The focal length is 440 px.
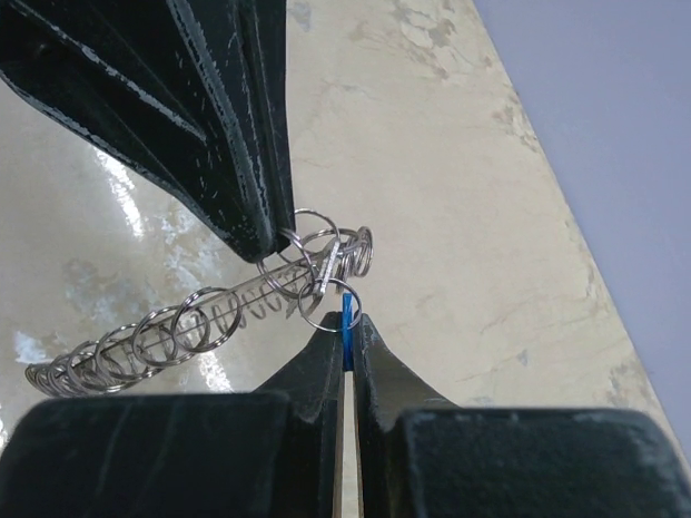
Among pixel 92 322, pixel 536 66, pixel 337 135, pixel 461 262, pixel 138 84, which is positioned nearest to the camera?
pixel 138 84

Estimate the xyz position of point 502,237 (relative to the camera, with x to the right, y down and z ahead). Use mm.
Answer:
(175, -23, 485)

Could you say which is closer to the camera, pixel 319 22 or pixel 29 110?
pixel 29 110

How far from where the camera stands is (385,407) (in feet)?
0.234

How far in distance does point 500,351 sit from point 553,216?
0.191 metres

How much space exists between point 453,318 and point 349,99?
0.239m

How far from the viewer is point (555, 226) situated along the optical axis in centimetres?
52.6

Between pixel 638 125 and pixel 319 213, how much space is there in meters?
0.354

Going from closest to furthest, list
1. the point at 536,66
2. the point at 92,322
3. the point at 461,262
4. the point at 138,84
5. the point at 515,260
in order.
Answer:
the point at 138,84 < the point at 92,322 < the point at 461,262 < the point at 515,260 < the point at 536,66

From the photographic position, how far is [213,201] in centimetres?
12.1

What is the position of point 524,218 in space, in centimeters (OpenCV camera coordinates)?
(20.9, -4.7, 50.6)

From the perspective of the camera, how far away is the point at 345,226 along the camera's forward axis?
0.403 meters

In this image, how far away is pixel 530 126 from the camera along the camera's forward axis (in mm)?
544

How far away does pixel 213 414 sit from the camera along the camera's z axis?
3.3 cm

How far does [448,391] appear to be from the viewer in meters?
0.415

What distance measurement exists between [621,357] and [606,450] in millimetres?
608

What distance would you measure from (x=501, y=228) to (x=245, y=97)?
1.422ft

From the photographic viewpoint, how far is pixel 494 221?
485 millimetres

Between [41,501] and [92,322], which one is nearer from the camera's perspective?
[41,501]

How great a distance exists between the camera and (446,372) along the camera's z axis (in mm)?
419

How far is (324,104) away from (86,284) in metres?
0.257

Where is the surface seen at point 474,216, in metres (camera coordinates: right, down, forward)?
(0.140, -0.046, 0.474)

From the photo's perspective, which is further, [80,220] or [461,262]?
[461,262]
